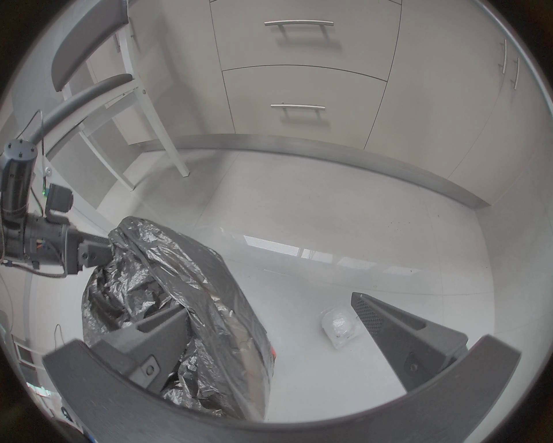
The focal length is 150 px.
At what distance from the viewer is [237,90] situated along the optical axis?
35.5cm

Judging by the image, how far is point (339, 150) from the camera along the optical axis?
502 millimetres

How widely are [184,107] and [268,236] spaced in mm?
571

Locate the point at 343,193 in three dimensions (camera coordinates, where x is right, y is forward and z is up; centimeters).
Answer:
(22.3, 47.4, 9.5)

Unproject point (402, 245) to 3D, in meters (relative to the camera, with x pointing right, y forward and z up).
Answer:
(0.380, 0.366, -0.074)

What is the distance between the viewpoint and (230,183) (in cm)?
51.4

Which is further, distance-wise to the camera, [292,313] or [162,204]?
[162,204]

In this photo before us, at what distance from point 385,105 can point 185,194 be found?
705 mm

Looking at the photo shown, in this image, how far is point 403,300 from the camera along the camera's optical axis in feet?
0.951

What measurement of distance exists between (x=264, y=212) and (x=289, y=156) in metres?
0.292

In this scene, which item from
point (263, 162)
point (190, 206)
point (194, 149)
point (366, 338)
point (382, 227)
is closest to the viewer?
point (366, 338)

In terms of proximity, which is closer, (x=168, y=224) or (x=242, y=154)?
(x=168, y=224)

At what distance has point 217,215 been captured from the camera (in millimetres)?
445

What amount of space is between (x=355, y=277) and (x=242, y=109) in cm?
59.7

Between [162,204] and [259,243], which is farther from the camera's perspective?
[162,204]

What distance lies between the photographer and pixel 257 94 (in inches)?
14.18

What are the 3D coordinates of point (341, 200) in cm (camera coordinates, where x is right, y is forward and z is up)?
(20.7, 45.6, 6.6)

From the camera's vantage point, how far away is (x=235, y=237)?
1.325 ft

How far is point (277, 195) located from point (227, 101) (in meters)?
0.357

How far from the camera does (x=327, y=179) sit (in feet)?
1.662

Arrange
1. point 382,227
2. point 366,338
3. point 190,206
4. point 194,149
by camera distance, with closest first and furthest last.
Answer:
point 366,338 < point 382,227 < point 190,206 < point 194,149

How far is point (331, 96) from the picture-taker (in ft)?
1.044

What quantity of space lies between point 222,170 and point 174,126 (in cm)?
31.2
